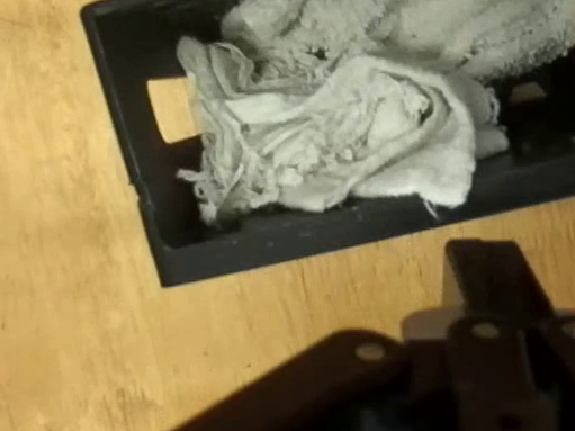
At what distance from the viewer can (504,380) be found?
0.356 feet

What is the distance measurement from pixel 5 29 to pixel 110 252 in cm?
10.9

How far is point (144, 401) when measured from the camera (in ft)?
1.282

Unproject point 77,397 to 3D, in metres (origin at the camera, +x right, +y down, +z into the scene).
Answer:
(-0.098, 0.085, 0.398)

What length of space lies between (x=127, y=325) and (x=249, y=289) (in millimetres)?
61

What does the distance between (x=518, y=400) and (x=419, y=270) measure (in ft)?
0.820

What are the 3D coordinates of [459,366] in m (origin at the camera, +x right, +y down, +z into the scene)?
(0.024, 0.021, 0.117)

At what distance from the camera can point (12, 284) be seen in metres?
0.393

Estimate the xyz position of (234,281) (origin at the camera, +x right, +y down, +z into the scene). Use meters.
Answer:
(-0.023, 0.029, 0.369)

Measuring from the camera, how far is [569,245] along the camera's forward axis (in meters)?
0.334

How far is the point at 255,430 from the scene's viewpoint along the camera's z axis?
10.3 centimetres

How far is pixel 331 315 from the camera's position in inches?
14.27

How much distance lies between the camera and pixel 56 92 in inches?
14.54

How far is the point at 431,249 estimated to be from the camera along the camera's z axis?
347 mm

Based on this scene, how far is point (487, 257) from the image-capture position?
160 mm

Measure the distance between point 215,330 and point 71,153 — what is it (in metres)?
0.102

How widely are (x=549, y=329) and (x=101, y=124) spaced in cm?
27.5

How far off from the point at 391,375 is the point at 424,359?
0.046ft
